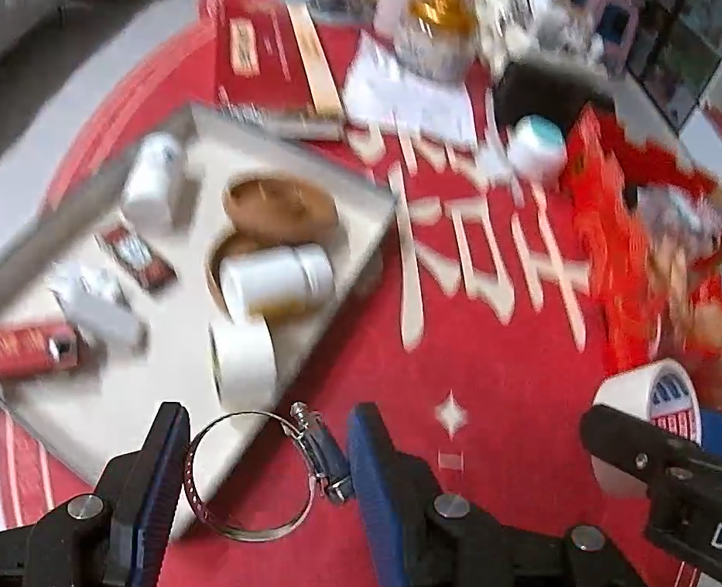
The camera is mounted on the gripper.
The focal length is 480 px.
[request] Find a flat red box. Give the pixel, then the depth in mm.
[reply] x=259, y=54, 469 mm
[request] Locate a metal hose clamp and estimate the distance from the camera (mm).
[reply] x=255, y=478, 256 mm
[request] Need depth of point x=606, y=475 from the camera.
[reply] Somewhere near 162 mm.
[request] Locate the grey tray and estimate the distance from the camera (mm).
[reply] x=46, y=419, 233 mm
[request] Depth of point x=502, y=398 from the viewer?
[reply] Estimated at 329 mm.
